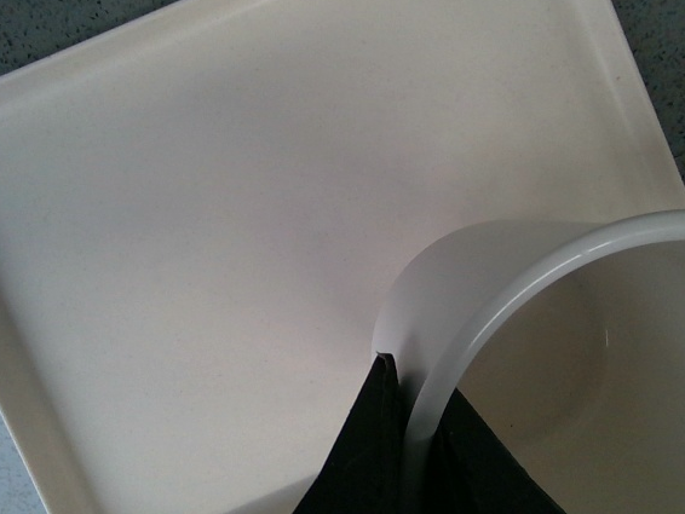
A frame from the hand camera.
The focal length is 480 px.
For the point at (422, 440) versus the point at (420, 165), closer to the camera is the point at (422, 440).
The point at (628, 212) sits 20.3 centimeters from the camera.
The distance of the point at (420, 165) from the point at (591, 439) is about 12.1 centimeters.
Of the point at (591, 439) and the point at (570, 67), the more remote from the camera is the point at (570, 67).
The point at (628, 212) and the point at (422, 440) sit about 17.7 centimeters from each other.
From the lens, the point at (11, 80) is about 20.4 centimeters away.
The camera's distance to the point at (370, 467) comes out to 6.6 centimeters.
